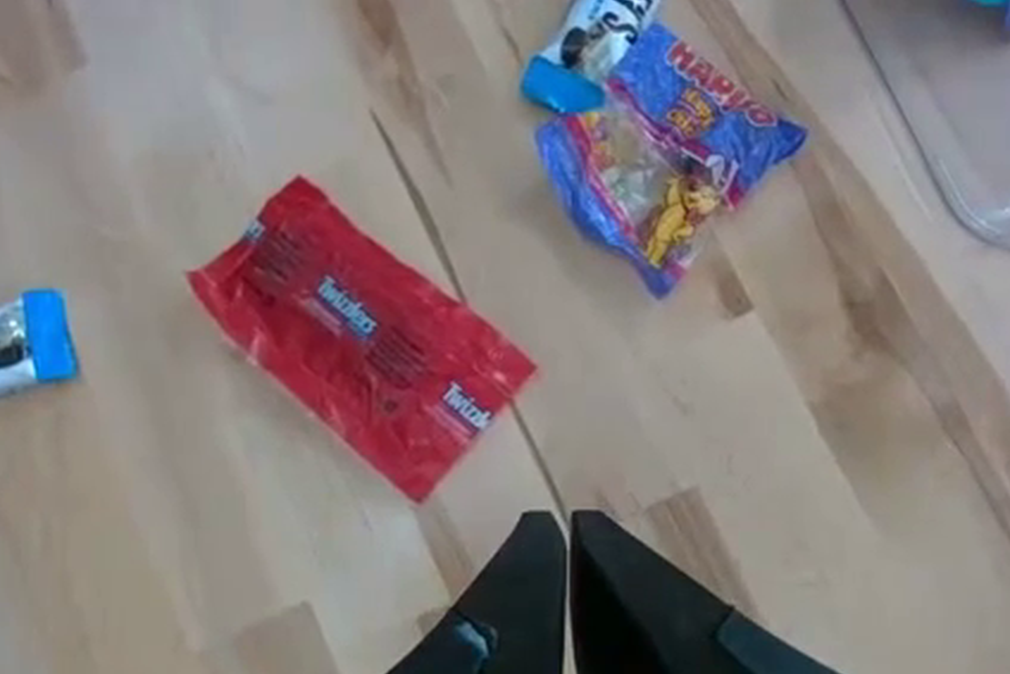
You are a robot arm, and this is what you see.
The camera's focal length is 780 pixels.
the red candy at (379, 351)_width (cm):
5.7
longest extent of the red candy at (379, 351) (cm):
10.9
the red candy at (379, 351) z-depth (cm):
25.9
